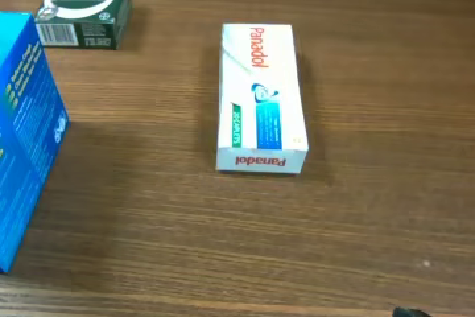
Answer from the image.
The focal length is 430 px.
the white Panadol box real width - 0.048 m
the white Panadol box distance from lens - 0.240 m
